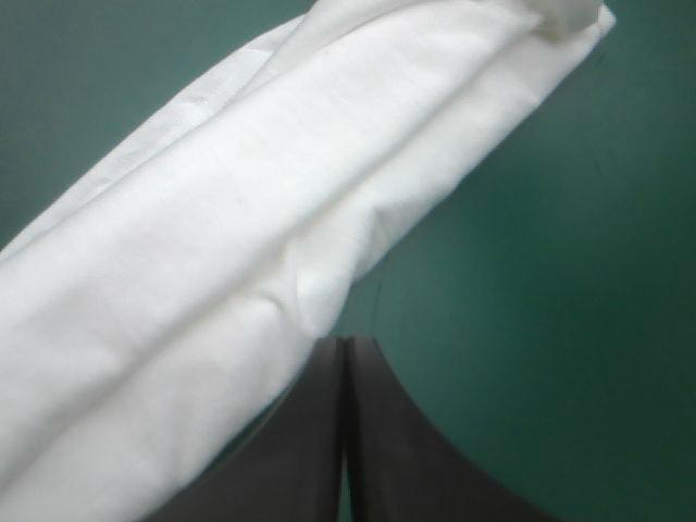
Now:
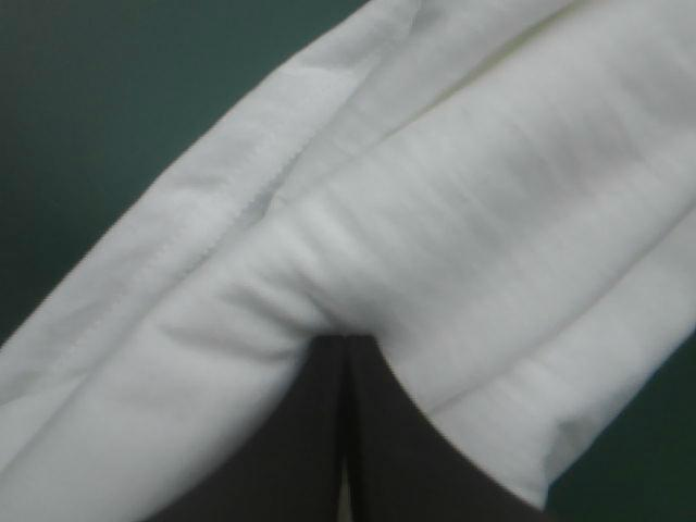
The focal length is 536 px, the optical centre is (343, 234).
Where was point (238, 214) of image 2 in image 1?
[212, 116]
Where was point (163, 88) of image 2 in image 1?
[180, 60]
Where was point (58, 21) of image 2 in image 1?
[135, 30]
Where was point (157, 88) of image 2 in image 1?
[177, 60]
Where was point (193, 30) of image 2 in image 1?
[195, 36]
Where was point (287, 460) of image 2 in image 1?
on the gripper
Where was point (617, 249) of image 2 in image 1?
[399, 138]
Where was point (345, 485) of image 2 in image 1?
on the gripper
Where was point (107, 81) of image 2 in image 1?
[154, 56]
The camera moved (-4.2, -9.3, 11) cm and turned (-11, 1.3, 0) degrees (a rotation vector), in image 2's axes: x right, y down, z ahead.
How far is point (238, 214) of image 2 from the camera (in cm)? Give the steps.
Same point in image 1: (212, 116)
Lens distortion: small
Corrected for the turn = (212, 116) rotated by (11, -1.3, 0) degrees = (190, 1)
Disparity in y = 1 - 214 = -213 px
Pixels from centre = 1 - 234 = -233 px
Depth = (focal length × move down - pixels from centre × move ahead) / disparity = (536 × (-9.3) - (-233) × 11) / (-213) = (-4984.8 - (-2563)) / (-213) = -2421.8 / (-213) = 11.4 cm
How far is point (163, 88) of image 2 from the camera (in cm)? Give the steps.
Same point in image 1: (180, 60)
Lens distortion: small
Corrected for the turn = (180, 60) rotated by (11, -1.3, 0) degrees = (152, -65)
Disparity in y = -65 - 88 = -153 px
Pixels from centre = -65 - 234 = -299 px
Depth = (focal length × move down - pixels from centre × move ahead) / disparity = (536 × (-9.3) - (-299) × 11) / (-153) = (-4984.8 - (-3289)) / (-153) = -1695.8 / (-153) = 11.1 cm
